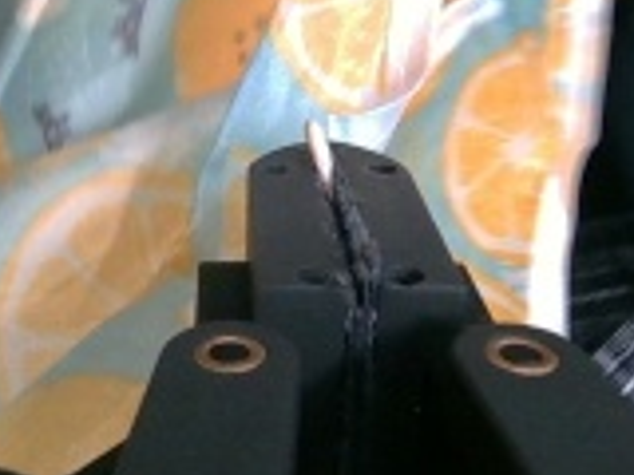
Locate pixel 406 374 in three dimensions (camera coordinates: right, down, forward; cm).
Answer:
(0.8, 1.3, 8.2)

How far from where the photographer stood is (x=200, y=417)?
2.55 inches

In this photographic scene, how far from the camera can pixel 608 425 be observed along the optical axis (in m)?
0.065

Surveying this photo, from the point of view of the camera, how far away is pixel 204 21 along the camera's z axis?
6.88 inches

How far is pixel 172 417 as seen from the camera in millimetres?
65

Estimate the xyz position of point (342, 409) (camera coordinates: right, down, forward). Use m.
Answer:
(0.002, 0.016, 0.083)

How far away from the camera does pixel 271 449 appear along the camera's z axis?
0.062 m

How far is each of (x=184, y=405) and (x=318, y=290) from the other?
19 millimetres

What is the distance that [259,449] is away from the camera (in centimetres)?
6.2

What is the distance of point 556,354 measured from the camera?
73 mm

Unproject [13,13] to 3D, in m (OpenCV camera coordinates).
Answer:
(-0.059, -0.044, 0.161)

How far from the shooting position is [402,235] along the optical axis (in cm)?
8.9

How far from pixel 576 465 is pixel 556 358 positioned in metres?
0.013

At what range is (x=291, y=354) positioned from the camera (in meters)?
0.073
